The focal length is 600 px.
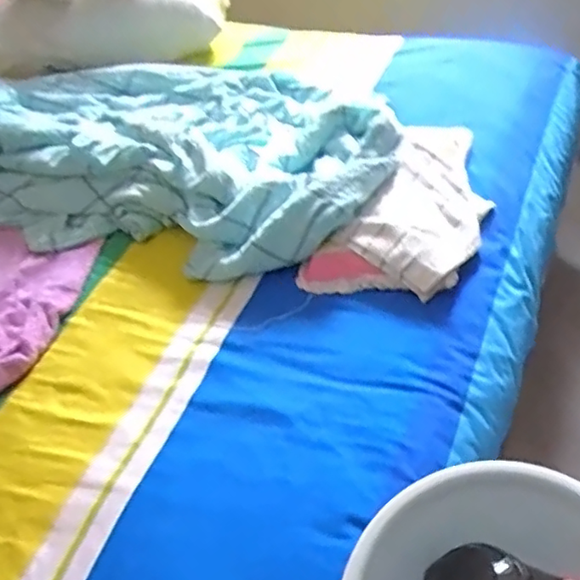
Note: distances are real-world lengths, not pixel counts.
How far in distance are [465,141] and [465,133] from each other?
0.017m

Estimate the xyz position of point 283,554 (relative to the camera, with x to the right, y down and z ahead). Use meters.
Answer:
(-0.009, 0.379, 0.835)

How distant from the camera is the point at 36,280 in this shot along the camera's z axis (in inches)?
52.35

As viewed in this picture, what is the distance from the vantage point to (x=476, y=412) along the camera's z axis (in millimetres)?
941

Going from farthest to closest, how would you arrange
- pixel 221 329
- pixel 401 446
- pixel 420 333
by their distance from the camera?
pixel 221 329, pixel 420 333, pixel 401 446

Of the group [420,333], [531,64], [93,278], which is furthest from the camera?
[531,64]

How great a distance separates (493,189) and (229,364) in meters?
0.659

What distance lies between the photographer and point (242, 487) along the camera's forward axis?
90.1 centimetres

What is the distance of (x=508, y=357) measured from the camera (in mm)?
1015

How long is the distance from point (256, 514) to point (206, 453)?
130 millimetres

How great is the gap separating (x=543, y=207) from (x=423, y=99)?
1.472ft

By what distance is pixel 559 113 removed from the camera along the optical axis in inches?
56.85

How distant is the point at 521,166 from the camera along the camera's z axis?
4.322 ft

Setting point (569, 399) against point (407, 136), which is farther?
point (569, 399)

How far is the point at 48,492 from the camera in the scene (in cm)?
98.8

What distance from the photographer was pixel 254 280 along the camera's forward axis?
1.192 meters

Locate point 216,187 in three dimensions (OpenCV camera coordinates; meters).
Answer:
(-0.140, -0.200, 1.286)

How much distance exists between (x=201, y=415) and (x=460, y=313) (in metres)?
0.476

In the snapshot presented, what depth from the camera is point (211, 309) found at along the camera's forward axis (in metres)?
1.176

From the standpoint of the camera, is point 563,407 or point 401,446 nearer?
point 401,446

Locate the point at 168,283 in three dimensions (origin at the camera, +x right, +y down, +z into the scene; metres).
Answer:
(-0.232, -0.007, 1.251)

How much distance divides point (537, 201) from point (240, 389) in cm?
72.6
